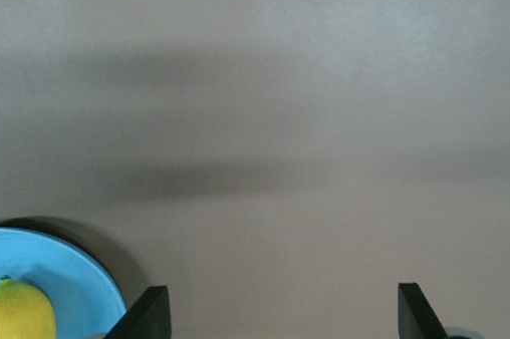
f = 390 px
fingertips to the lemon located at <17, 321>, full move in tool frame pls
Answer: Left 0.225 m, down 0.098 m, forward 0.140 m.
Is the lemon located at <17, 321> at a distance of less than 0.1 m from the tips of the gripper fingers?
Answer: No.
